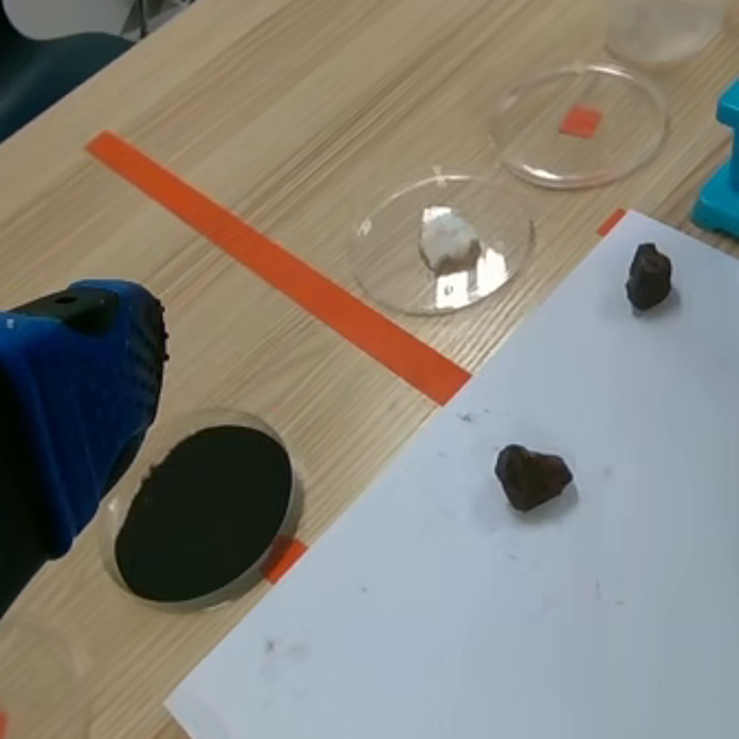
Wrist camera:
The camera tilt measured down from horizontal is 52°.
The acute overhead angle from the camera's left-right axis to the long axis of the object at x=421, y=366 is 46°.
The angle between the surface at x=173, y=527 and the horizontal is 2°.
